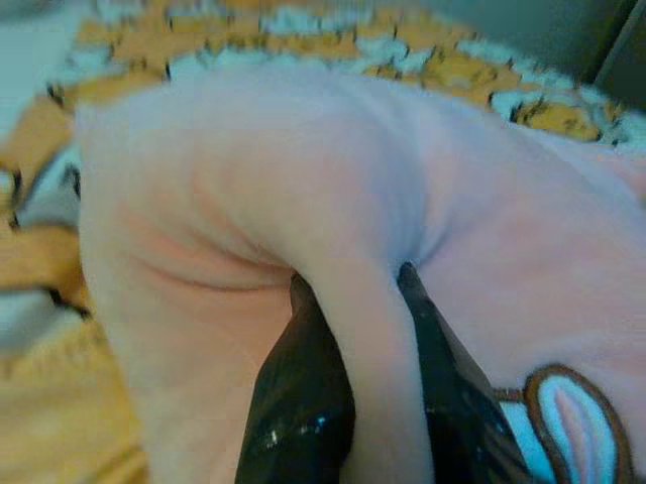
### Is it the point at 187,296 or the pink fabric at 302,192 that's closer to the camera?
the pink fabric at 302,192

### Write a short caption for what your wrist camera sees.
Gripper pinching soft pink fabric

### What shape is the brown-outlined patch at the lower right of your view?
It is a long, rounded loop, like a rabbit's ear.

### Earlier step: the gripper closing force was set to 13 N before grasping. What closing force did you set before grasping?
13 N

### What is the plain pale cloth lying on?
A colorful cartoon-patterned fabric

